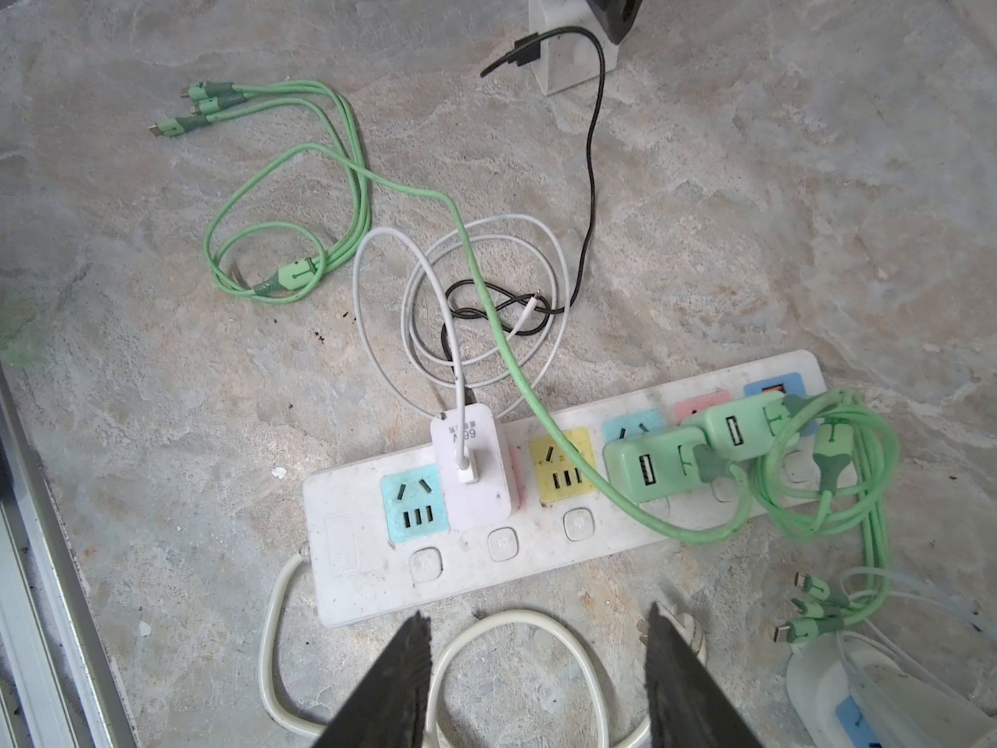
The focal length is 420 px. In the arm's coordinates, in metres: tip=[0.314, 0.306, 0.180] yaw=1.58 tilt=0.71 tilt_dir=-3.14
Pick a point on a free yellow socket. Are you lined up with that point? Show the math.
Free yellow socket: pixel (564, 481)
Spot straight below the gripper: (530, 567)
Gap right in the picture ≈ 0.018 m
Gap up in the picture ≈ 0.042 m
Picture right, in the arm's axes = (cos(yaw), sin(yaw)) = (cos(1.58), sin(1.58)) = (-0.009, 1.000)
Picture up, in the arm's axes = (-sin(yaw), cos(yaw)) = (-1.000, -0.009)
Move = gap right × picture right + gap up × picture up = 0.018 × (-0.009, 1.000) + 0.042 × (-1.000, -0.009) = (-0.042, 0.018) m
New position = tip + move = (0.314, 0.306) + (-0.042, 0.018) = (0.272, 0.324) m
Distance to move = √((-0.042)² + 0.018²) = 0.046 m
Lined up (within 0.02 m)? 0.046 ≥ 0.02, so no
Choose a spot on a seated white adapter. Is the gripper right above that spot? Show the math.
Seated white adapter: pixel (480, 497)
Spot straight below the gripper: (530, 567)
Gap right in the picture ≈ -0.022 m
Gap up in the picture ≈ 0.032 m
Picture right, in the arm's axes = (cos(yaw), sin(yaw)) = (cos(1.58), sin(1.58)) = (-0.009, 1.000)
Picture up, in the arm's axes = (-sin(yaw), cos(yaw)) = (-1.000, -0.009)
Move = gap right × picture right + gap up × picture up = -0.022 × (-0.009, 1.000) + 0.032 × (-1.000, -0.009) = (-0.032, -0.022) m
New position = tip + move = (0.314, 0.306) + (-0.032, -0.022) = (0.282, 0.284) m
Distance to move = √((-0.032)² + (-0.022)²) = 0.039 m
Lined up (within 0.02 m)? 0.039 ≥ 0.02, so no
